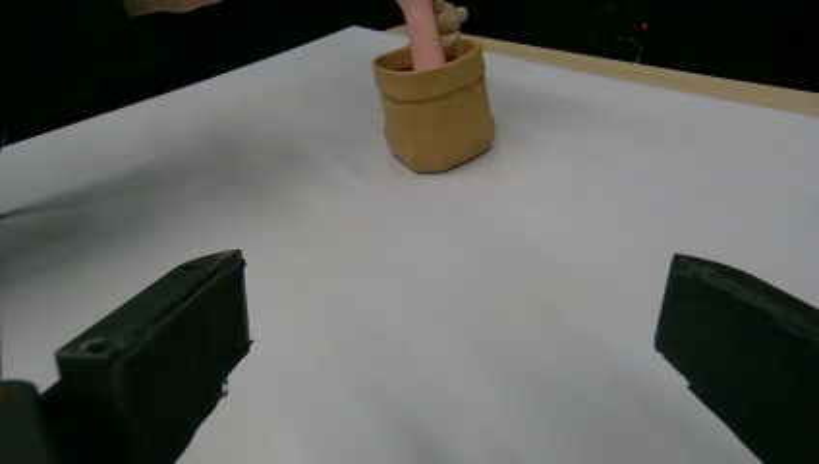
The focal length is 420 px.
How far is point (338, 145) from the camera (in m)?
0.37
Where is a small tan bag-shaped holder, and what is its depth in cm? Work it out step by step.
Location: (439, 120)
Edge pixels: (384, 115), (488, 99)
Span in the image = sqrt((488 - 384)**2 + (115 - 99)**2) = 105 px
Physical span ~ 7.4 cm
Depth = focal length * physical span / span in the image = 420 * 7.4 / 105 = 29.6 cm
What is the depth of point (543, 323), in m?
0.20
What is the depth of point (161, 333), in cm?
6.1
